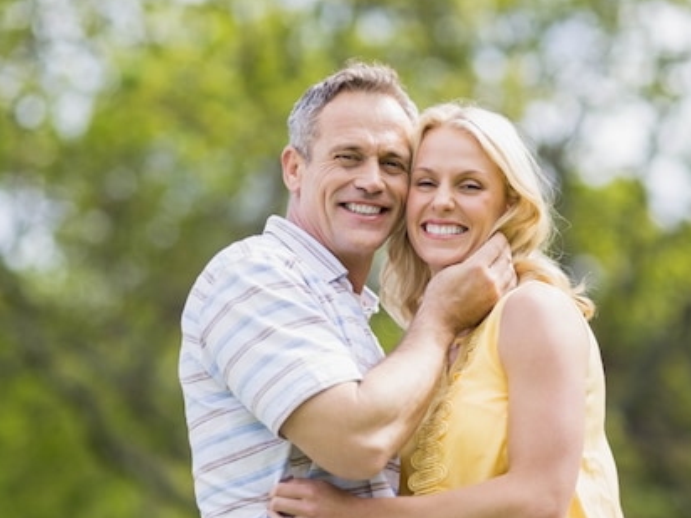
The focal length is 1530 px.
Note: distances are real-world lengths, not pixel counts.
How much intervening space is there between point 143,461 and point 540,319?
561 inches

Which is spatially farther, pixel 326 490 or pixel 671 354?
pixel 671 354

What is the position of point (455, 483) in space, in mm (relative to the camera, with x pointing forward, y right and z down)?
(3341, 240, 491)

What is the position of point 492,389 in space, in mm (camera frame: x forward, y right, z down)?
(3369, 324, 289)

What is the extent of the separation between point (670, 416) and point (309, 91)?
1658 cm

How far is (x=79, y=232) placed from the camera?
1714 cm

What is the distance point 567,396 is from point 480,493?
0.92 ft

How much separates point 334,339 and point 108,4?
12.8 meters

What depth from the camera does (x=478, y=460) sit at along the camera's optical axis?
334 cm

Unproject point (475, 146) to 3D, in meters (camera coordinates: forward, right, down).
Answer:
(3.64, 0.31, -0.27)

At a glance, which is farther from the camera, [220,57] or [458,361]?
[220,57]

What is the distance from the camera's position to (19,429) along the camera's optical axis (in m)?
20.0

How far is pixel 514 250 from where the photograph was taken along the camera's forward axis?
3677 millimetres

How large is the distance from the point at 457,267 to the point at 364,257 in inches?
12.7

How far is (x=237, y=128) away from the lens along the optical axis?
53.1ft

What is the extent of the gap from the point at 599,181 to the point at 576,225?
62cm

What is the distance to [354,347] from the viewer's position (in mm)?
3472

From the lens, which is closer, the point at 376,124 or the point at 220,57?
the point at 376,124

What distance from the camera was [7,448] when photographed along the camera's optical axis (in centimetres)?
2026

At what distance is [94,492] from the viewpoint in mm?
21189

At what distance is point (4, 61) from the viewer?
50.5 feet
